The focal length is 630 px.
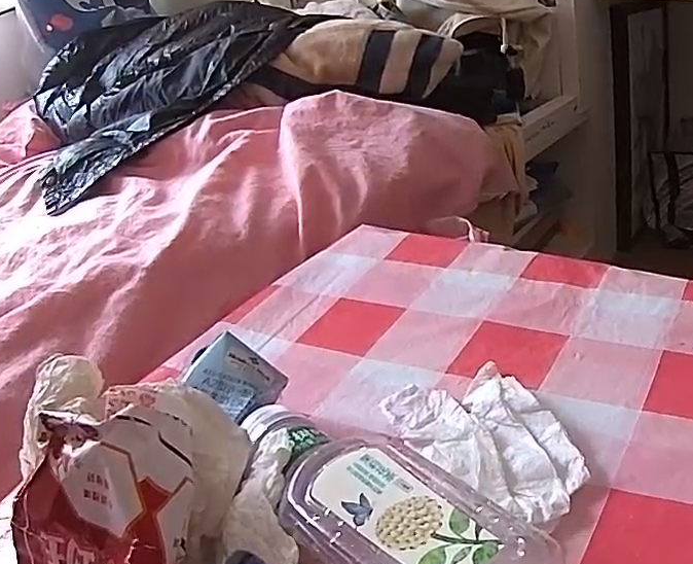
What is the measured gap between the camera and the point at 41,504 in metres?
0.229

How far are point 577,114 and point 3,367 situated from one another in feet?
3.122

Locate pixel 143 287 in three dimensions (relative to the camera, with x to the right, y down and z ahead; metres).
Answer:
(-0.158, 0.000, 0.472)

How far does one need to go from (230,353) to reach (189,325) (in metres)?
0.154

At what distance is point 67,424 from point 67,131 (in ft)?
3.428

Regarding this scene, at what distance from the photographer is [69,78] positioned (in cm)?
122.8

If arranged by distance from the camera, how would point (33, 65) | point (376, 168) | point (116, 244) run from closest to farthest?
point (116, 244) < point (376, 168) < point (33, 65)

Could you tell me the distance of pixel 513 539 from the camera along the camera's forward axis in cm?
17.6

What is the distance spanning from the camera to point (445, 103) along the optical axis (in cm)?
82.6

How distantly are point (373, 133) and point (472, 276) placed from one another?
282 millimetres

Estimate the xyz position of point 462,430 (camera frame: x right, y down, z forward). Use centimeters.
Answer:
(5.4, 7.1, 29.2)

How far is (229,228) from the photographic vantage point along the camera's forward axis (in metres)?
0.539

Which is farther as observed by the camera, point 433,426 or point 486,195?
point 486,195

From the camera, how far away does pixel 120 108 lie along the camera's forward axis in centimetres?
91.9

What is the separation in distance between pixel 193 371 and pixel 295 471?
11.0cm

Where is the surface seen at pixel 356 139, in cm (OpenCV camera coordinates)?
(0.5, -15.0, 66.4)

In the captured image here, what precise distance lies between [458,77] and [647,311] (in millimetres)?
562

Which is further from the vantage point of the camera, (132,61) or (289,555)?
(132,61)

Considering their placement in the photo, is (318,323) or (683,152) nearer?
(318,323)

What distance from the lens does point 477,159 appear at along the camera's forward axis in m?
0.688

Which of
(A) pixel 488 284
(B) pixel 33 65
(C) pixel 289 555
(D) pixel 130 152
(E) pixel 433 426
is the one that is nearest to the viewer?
(C) pixel 289 555

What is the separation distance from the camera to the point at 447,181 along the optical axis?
0.655 m

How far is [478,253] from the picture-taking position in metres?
0.469
